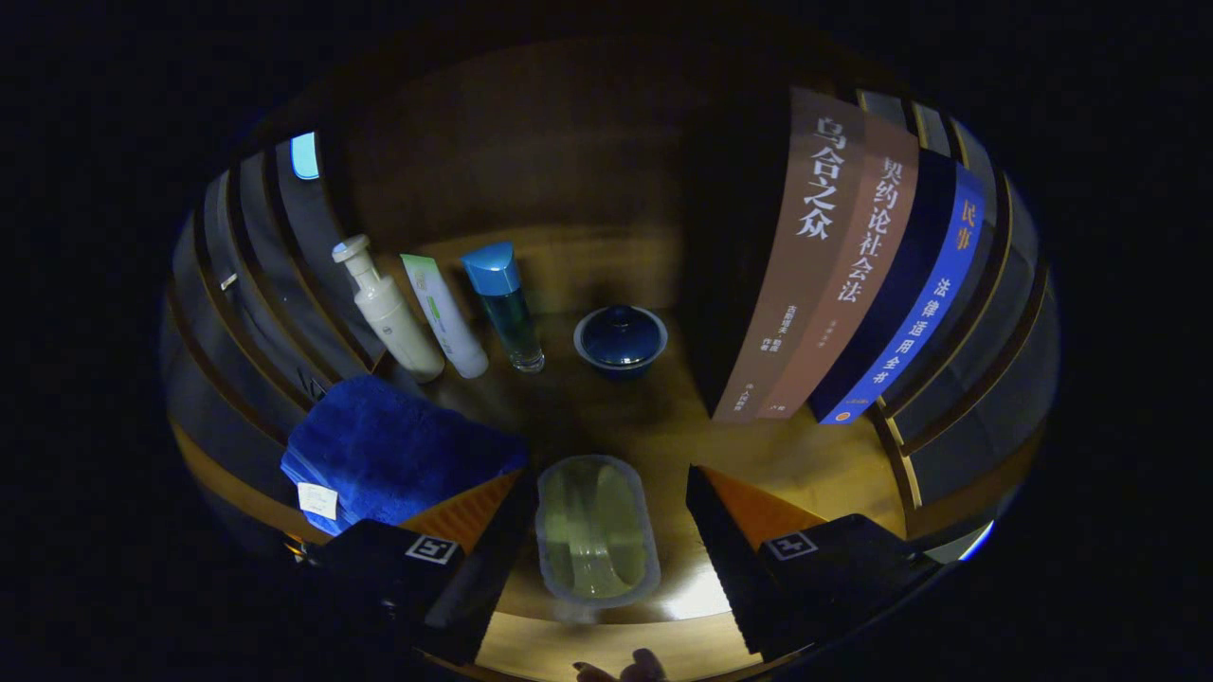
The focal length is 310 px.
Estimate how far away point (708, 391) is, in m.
0.251
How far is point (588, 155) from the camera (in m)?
0.210
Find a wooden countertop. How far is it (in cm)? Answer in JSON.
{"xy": [805, 464], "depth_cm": 19.8}
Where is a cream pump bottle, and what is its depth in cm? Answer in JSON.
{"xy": [390, 317], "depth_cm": 21.7}
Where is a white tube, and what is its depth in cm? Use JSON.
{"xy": [445, 317], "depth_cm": 23.1}
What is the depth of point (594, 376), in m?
0.279
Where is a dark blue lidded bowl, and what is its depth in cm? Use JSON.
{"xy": [620, 338], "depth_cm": 23.7}
